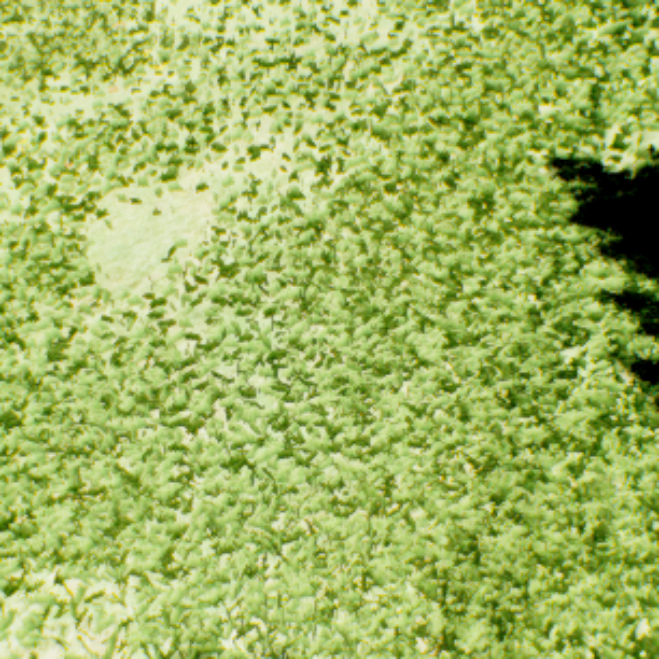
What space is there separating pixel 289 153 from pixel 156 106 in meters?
1.86

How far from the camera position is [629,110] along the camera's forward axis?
234 inches

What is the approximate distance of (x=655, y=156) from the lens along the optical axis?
548 cm

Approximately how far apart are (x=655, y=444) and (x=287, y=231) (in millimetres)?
2732

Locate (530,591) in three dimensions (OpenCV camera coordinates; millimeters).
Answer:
(877, 1167, 3076)

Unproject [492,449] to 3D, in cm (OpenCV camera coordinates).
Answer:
(82, 63, 361)

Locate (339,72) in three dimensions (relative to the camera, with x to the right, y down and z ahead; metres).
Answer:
(0.06, -2.46, 6.90)

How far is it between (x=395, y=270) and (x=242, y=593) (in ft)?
7.87

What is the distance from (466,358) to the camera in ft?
13.3

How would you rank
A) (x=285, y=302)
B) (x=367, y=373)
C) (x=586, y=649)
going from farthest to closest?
(x=285, y=302), (x=367, y=373), (x=586, y=649)

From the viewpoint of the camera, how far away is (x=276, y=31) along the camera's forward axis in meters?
7.87

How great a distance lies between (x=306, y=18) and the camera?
785 centimetres

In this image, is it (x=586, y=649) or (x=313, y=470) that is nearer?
(x=586, y=649)

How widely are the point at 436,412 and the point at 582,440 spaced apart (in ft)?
2.44

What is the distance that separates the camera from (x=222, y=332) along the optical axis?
427cm

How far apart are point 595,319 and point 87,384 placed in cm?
308

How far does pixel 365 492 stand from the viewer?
3.46m

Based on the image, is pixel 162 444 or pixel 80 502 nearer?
pixel 80 502

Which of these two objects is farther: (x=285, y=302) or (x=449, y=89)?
(x=449, y=89)

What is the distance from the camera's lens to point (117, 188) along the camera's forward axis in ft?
19.0

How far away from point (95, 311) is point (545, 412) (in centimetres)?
295

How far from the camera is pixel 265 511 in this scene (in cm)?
338

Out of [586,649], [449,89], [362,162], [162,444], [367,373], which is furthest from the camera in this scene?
[449,89]
